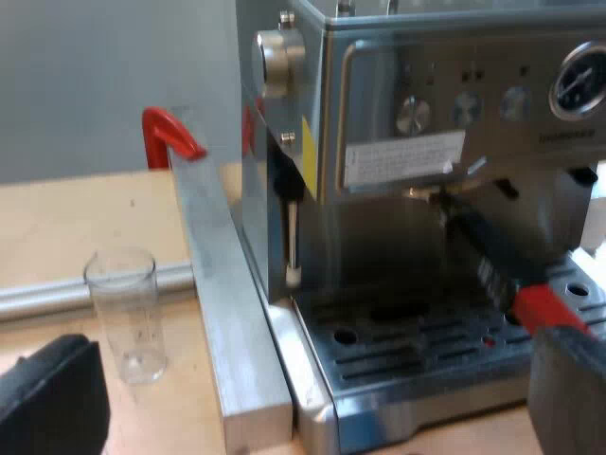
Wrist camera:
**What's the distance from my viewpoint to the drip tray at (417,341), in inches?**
18.1 in

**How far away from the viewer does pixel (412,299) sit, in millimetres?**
501 mm

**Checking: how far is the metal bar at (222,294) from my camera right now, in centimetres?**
50.9 cm

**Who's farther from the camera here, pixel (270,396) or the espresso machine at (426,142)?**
pixel (270,396)

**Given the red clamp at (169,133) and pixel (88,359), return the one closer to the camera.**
pixel (88,359)

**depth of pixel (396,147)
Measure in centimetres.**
30.6 cm

